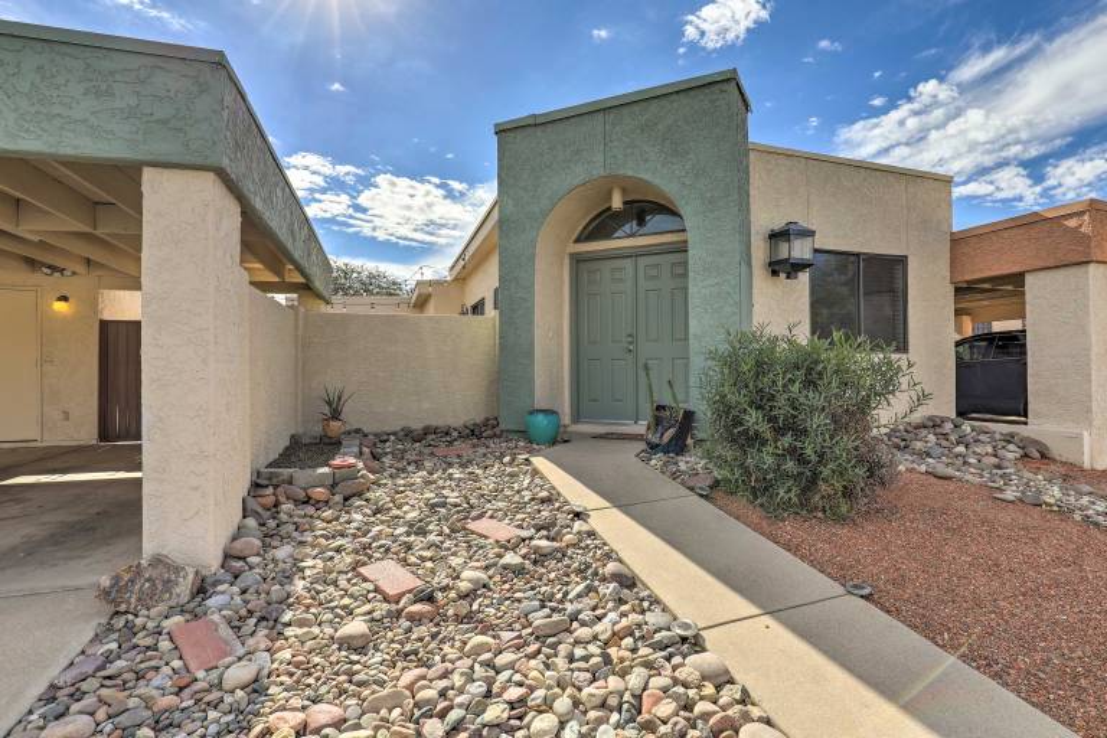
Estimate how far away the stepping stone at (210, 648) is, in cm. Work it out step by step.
Edge pixels: (179, 653), (231, 628)
Real span ≈ 25.9 cm
Span in pixels = sqrt((231 - 179)^2 + (653 - 628)^2) = 58 px
Focal length ≈ 500 px
Distance = focal length * real span / span in pixels = 500 * 25.9 / 58 = 223.3 cm
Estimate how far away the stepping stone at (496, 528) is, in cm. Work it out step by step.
Edge pixels: (469, 521), (521, 538)
Real span ≈ 37.1 cm
Span in pixels = sqrt((521 - 469)^2 + (538 - 521)^2) = 55 px
Distance = focal length * real span / span in pixels = 500 * 37.1 / 55 = 337.3 cm
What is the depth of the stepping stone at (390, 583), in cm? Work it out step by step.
Edge pixels: (361, 566), (400, 600)
Real span ≈ 29.1 cm
Span in pixels = sqrt((400 - 361)^2 + (600 - 566)^2) = 52 px
Distance = focal length * real span / span in pixels = 500 * 29.1 / 52 = 279.8 cm
